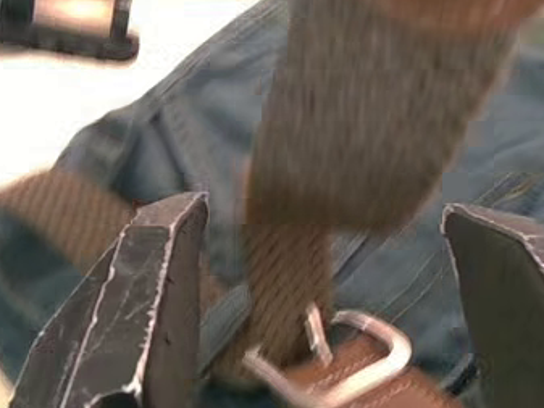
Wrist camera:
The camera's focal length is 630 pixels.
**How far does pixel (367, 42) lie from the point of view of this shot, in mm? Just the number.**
115

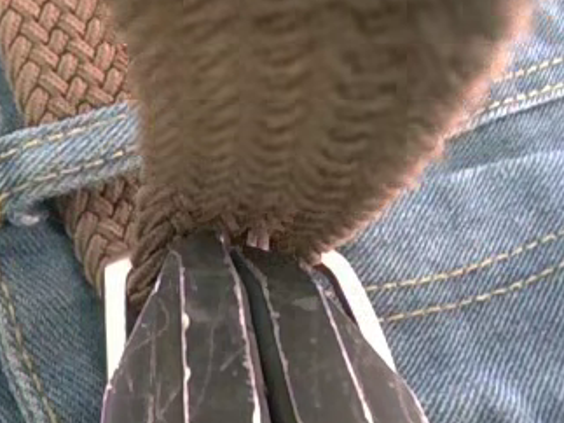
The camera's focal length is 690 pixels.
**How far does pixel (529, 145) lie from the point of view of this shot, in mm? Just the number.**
163

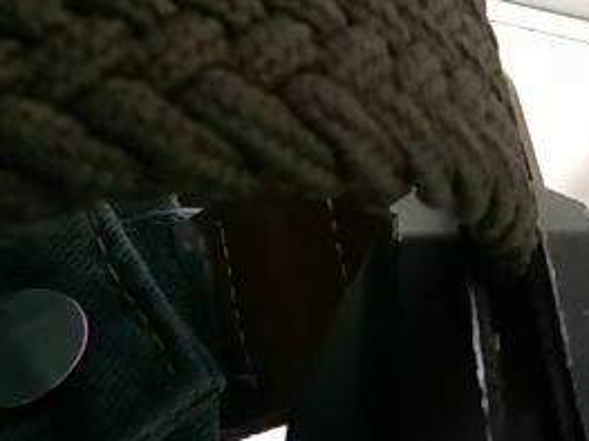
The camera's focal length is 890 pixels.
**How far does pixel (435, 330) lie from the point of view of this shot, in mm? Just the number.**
68

